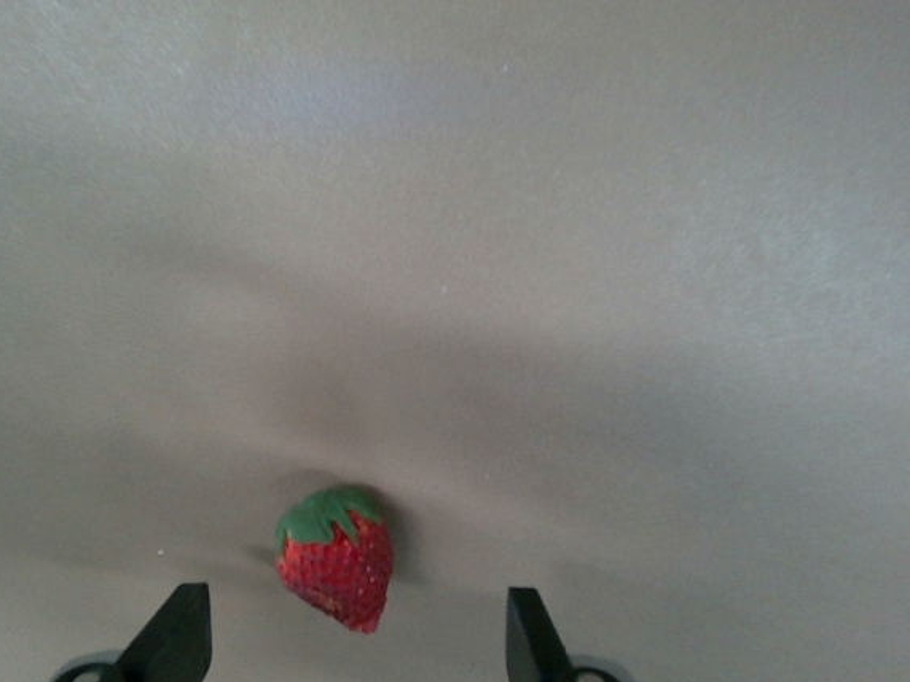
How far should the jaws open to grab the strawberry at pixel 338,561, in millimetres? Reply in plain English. The strawberry at pixel 338,561 is approximately 31 millimetres in width.
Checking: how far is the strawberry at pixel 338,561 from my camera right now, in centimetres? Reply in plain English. Relative to the camera, the strawberry at pixel 338,561 sits at a depth of 16 centimetres.
